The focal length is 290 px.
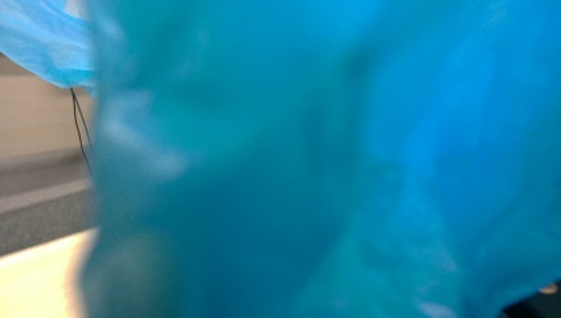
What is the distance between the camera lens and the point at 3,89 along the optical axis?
1100 millimetres

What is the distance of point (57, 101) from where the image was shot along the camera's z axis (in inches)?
48.16

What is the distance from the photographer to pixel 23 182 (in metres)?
1.453

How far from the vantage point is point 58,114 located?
125.1cm

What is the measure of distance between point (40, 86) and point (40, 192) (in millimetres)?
562

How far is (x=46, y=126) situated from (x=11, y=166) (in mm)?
557

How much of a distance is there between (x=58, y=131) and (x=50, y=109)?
110 mm

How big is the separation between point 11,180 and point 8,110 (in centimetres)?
51.3

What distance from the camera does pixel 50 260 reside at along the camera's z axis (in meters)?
0.374

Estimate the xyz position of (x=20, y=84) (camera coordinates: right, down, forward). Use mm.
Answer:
(-1024, -295, 1122)

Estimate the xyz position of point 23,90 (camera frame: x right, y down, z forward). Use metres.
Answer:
(-1.029, -0.273, 1.138)

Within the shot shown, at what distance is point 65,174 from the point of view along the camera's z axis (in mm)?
1559

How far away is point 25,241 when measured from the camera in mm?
1164

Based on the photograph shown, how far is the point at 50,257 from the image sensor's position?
14.88 inches

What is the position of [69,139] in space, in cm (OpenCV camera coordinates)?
(-98.3, -9.1, 132.5)

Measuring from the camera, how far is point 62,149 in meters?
1.326
